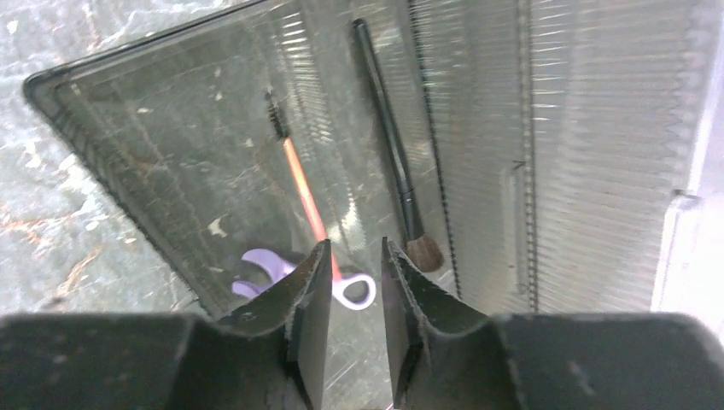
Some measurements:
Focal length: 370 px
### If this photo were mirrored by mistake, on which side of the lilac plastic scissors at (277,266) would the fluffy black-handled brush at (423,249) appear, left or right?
Left

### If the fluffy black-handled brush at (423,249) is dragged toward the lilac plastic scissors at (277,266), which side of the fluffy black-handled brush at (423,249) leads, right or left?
Left

